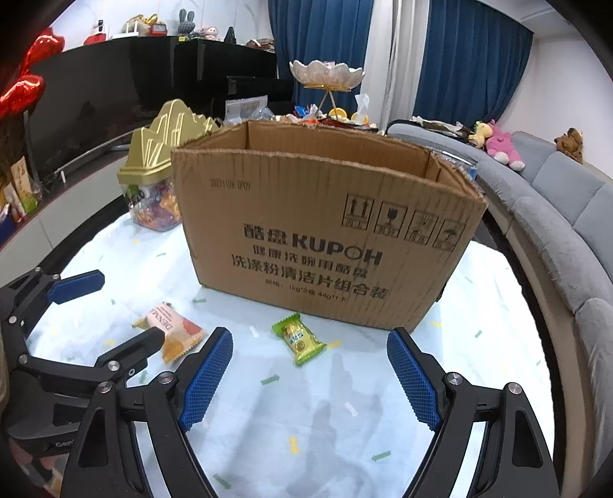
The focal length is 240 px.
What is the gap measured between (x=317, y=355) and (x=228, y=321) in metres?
0.091

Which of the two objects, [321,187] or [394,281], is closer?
[321,187]

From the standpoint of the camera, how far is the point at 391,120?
6.755ft

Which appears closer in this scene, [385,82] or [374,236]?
[374,236]

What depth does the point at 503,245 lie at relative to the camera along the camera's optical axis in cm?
102.2

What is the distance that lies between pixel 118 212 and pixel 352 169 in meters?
1.365

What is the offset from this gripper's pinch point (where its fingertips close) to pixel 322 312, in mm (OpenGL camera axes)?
(10, -9, -89)

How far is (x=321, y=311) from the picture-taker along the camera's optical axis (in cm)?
21.7

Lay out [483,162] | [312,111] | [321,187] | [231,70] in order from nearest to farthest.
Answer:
[321,187], [312,111], [483,162], [231,70]

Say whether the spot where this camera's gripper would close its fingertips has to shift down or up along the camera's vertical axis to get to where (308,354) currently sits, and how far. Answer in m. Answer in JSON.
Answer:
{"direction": "down", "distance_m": 0.041}

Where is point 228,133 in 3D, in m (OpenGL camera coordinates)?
(-0.088, 0.141, -0.217)

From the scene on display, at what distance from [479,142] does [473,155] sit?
0.556 meters

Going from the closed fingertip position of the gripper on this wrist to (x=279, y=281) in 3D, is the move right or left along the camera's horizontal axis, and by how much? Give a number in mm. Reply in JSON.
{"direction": "left", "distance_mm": 28}

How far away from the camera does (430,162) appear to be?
0.740 ft

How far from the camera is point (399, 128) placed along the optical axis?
1.567m

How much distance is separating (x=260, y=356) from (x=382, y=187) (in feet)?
0.536

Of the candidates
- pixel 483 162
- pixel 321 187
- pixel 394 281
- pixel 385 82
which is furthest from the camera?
pixel 385 82

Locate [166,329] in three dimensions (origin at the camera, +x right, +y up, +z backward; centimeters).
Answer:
(-12.2, -5.6, -16.8)

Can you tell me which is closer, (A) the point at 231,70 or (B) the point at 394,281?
(B) the point at 394,281

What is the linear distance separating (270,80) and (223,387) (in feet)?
7.611

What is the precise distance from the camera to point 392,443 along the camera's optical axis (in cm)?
13.7

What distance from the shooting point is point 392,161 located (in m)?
0.244

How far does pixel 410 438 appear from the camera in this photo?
138 mm

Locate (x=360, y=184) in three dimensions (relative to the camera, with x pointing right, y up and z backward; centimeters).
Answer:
(3.0, 4.6, -13.1)

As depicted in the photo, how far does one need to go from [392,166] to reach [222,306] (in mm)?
244

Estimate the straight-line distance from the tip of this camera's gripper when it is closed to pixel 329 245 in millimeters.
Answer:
62

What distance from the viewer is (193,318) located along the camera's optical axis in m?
0.211
